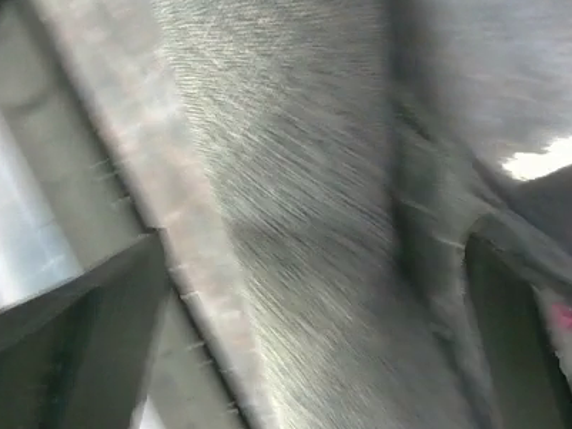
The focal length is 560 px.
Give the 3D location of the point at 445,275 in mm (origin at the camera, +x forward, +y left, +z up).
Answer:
(177, -51, -19)

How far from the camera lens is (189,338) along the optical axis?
326 mm

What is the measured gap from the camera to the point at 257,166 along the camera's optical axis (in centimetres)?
14.9

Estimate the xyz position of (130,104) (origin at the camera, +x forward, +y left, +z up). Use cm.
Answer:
(26.7, 7.4, 5.3)

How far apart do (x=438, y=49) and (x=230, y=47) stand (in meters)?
0.06

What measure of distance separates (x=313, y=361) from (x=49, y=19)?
9.17 inches

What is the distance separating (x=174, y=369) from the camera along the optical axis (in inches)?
14.07

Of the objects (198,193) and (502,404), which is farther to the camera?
(198,193)

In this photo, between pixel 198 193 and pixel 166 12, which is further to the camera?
pixel 198 193

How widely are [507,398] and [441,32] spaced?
0.297ft

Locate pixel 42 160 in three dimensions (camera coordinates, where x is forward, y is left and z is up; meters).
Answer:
(0.363, 0.155, 0.035)

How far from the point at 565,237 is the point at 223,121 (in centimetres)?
9.6

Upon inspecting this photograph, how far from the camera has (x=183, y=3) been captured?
0.15 meters

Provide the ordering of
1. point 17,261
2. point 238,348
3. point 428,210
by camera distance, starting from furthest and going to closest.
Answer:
point 17,261, point 238,348, point 428,210

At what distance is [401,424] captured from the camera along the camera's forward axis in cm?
15.8

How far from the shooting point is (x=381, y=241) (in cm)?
14.9

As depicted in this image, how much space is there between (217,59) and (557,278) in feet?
0.32

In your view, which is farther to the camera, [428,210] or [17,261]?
[17,261]

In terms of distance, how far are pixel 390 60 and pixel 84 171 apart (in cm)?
22.7

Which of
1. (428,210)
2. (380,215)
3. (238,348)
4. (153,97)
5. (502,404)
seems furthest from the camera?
(238,348)

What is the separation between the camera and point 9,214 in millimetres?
454

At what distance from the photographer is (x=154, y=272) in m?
0.14

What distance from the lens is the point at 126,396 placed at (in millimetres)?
125
